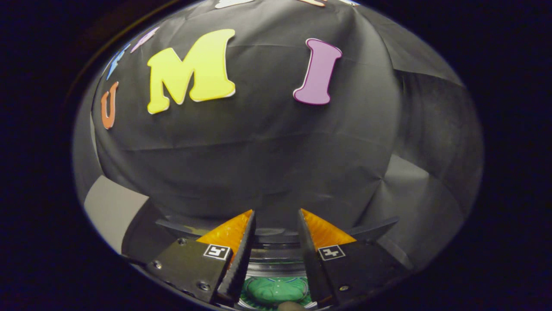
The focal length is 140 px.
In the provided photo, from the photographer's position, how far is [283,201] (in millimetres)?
548

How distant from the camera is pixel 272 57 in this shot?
31.1 centimetres

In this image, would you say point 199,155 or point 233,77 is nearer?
point 233,77

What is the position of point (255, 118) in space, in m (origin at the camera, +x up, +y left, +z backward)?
(0.139, 0.076, -0.412)

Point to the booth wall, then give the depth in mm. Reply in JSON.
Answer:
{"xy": [259, 151], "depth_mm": 470}

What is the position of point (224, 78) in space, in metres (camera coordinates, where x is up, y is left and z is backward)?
(0.269, 0.165, -0.324)

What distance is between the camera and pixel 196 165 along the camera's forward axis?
0.464 meters

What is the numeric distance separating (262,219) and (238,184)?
0.211 metres

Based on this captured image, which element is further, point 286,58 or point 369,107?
point 369,107

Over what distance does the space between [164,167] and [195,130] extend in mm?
274

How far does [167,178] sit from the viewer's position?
472 millimetres

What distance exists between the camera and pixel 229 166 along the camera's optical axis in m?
0.485

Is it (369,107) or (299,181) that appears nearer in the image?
(369,107)

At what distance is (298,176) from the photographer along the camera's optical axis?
52.6 centimetres

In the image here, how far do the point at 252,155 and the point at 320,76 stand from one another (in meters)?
0.380

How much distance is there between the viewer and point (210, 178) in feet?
1.628

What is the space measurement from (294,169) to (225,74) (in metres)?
0.447

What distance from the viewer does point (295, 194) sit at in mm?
547
